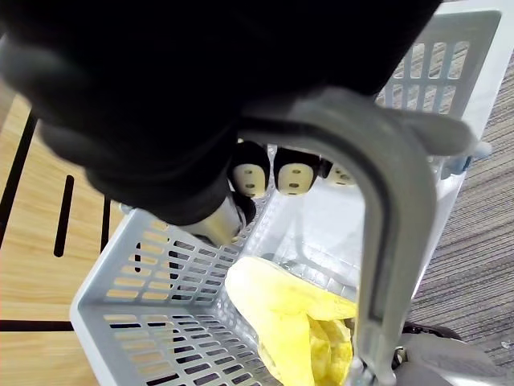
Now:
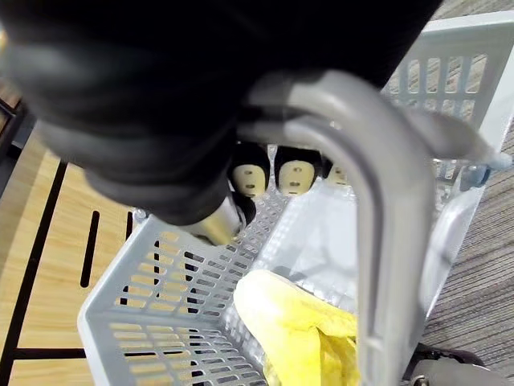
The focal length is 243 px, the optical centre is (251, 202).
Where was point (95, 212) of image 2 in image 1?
[69, 177]
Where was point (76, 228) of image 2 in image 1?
[47, 192]
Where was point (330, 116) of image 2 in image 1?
moved
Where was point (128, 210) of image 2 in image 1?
hidden
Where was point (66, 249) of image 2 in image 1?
[36, 214]
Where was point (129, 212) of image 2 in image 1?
hidden
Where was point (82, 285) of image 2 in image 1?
[56, 254]
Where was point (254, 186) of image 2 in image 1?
on the gripper
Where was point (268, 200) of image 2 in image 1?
hidden
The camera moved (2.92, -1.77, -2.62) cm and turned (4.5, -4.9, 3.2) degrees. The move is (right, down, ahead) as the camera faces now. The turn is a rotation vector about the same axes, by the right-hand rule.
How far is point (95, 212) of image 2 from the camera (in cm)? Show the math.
Same point in image 1: (69, 177)
Lens distortion: small
Corrected for the turn = (69, 177) rotated by (-4.5, 4.9, -3.2) degrees = (100, 206)
Shift in y = 206 - 212 = -6 px, too small to triangulate
Depth by eye ~ 65.7 cm
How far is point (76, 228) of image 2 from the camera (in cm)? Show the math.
Same point in image 1: (47, 192)
Lens distortion: small
Corrected for the turn = (47, 192) rotated by (-4.5, 4.9, -3.2) degrees = (80, 221)
Shift in y = 221 - 228 = -7 px, too small to triangulate
Depth by eye ~ 59.1 cm
